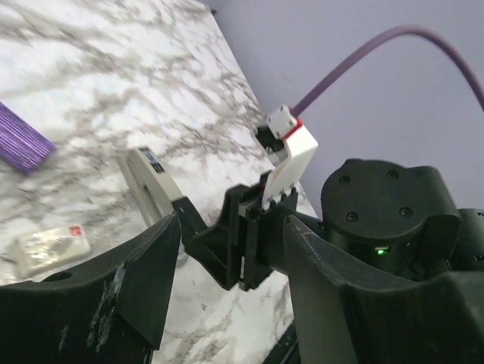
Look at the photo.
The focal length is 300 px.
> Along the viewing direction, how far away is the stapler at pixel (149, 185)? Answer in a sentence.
The stapler at pixel (149, 185) lies at roughly 13.7 inches from the camera.
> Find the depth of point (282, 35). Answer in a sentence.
Measured from the camera, point (282, 35) is 28.8 inches away.
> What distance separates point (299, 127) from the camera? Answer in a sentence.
Point (299, 127) lies at roughly 9.4 inches from the camera.
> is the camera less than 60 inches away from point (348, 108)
Yes
